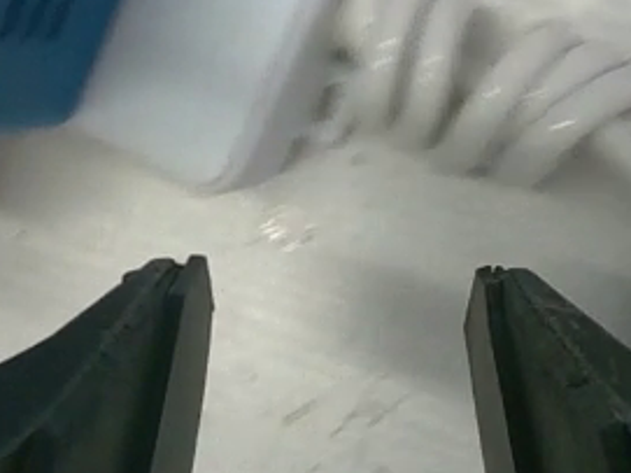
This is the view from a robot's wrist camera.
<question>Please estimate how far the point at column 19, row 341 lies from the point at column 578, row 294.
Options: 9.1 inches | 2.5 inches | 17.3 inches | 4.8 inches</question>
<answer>4.8 inches</answer>
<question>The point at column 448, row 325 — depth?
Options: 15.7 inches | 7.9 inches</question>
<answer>7.9 inches</answer>
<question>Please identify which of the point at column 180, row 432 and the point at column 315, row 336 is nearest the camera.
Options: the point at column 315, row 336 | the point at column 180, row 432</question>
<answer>the point at column 180, row 432</answer>
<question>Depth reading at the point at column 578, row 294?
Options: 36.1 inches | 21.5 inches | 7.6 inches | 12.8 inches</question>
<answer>7.6 inches</answer>
